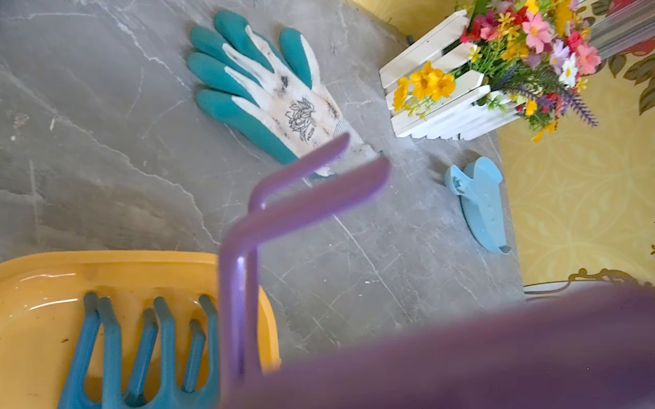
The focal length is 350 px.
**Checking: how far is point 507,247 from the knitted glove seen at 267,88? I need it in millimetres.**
It's about 470 mm.

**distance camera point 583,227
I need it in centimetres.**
Roughly 62.1 cm.

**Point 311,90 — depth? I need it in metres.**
Close to 0.364 m.

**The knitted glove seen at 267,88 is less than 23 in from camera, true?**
Yes.

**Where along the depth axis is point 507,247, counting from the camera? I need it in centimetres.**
Around 58.9 cm.

